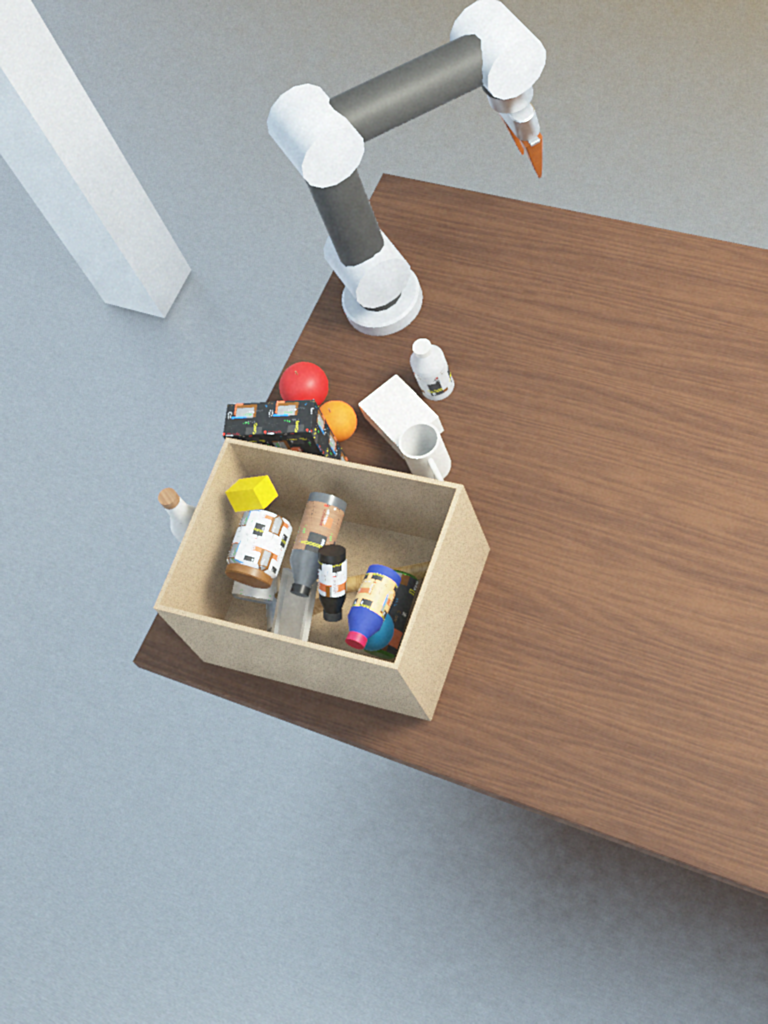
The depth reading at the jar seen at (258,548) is 2.32 meters.
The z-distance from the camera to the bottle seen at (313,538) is 2.32 meters.
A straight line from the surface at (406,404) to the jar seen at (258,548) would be 0.39 meters long.
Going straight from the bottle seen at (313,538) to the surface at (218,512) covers 0.17 meters.
